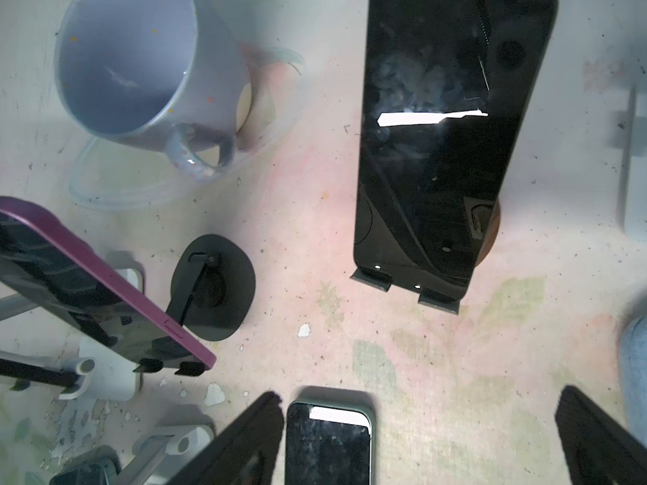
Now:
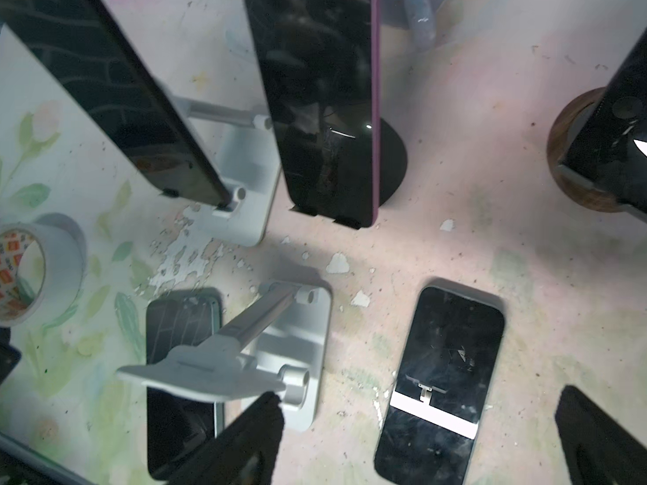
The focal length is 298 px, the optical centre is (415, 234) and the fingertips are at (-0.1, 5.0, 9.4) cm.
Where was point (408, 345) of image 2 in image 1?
[287, 467]
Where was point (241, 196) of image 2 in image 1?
[87, 368]
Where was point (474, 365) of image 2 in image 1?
[350, 475]
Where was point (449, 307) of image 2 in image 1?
[315, 420]
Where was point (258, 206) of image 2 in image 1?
[122, 362]
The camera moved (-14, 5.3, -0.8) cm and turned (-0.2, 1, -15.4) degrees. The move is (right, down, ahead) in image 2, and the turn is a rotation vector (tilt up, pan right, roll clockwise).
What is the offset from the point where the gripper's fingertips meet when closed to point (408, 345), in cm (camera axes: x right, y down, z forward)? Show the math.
Match in image 1: (287, 467)
Lens distortion: small
Corrected for the turn = (287, 467) rotated by (0.2, -1, 15.4) degrees = (223, 424)
Shift in x = 223 - 408 = -185 px
Pixels from centre = 223 - 415 = -192 px
Depth = (focal length × move right - pixels from centre × move ahead) / shift = (298 × (-14) - (-192) × (-0.8)) / (-185) = (-4172 - 153.6) / (-185) = -4325.6 / (-185) = 23.4 cm
Right of the camera ≈ -0.5 cm
Down from the camera ≈ 8.1 cm
From the fingertips = (right, down, depth) - fingertips = (-0.5, 8.1, 23.4) - (-0.1, 5.0, 9.4) = (-0.4, 3.1, 14.0) cm
Between the fingers? no
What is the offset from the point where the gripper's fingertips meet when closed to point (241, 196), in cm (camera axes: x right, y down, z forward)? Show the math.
Match in image 1: (87, 368)
Lens distortion: small
Corrected for the turn = (87, 368) rotated by (0.2, -1, 15.4) degrees = (51, 275)
Shift in x = 51 - 241 = -190 px
Pixels from centre = 51 - 415 = -364 px
Depth = (focal length × move right - pixels from centre × move ahead) / shift = (298 × (-14) - (-364) × (-0.8)) / (-190) = (-4172 - 291.2) / (-190) = -4463.2 / (-190) = 23.5 cm
Right of the camera ≈ -13.8 cm
Down from the camera ≈ -2.8 cm
From the fingertips = (right, down, depth) - fingertips = (-13.8, -2.8, 23.5) - (-0.1, 5.0, 9.4) = (-13.7, -7.8, 14.1) cm
Between the fingers? no
